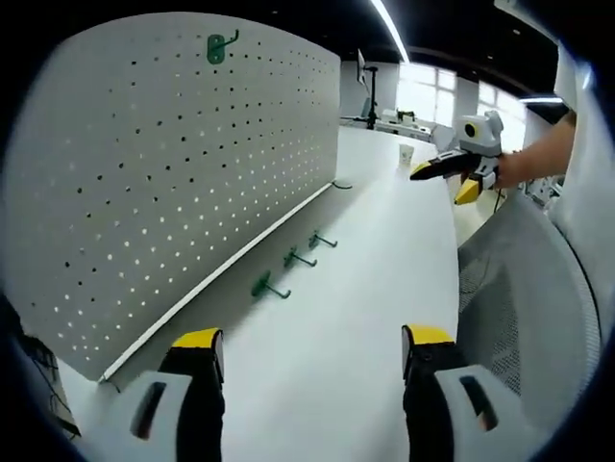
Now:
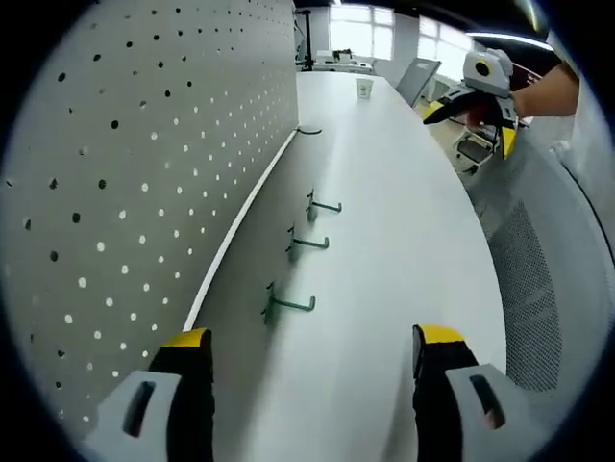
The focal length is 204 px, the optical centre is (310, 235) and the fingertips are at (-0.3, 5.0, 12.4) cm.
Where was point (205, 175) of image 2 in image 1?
[235, 204]
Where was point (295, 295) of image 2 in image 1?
[279, 286]
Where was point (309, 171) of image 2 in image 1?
[326, 217]
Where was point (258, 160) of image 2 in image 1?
[283, 203]
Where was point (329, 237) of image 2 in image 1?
[318, 260]
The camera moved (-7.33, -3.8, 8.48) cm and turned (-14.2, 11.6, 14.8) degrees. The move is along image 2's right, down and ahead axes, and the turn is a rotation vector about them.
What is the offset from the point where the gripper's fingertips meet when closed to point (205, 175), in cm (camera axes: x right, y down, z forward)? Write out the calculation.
Match in image 1: (235, 204)
Lens distortion: too large to triangulate
Estimated depth ≈ 16.8 cm
Right of the camera ≈ -10.0 cm
Down from the camera ≈ -5.7 cm
From the fingertips = (right, down, depth) - fingertips = (-10.0, -5.7, 16.8) - (-0.3, 5.0, 12.4) = (-9.7, -10.7, 4.4) cm
Between the fingers? no
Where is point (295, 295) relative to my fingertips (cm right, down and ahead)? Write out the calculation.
Match in image 1: (279, 286)
Lens distortion: small
Corrected for the turn = (279, 286) rotated by (14.2, -11.6, -14.8) degrees = (245, 248)
Parallax in x = 245 - 295 = -50 px
Pixels from centre = 245 - 310 = -65 px
Depth = (focal length × move right - pixels from centre × move ahead) / parallax = (204 × (-7.33) - (-65) × 8.48) / (-50) = (-1495.32 - (-551.2)) / (-50) = -944.12 / (-50) = 18.9 cm
Right of the camera ≈ -1.5 cm
Down from the camera ≈ 5.7 cm
From the fingertips = (right, down, depth) - fingertips = (-1.5, 5.7, 18.9) - (-0.3, 5.0, 12.4) = (-1.2, 0.7, 6.5) cm
Between the fingers? no
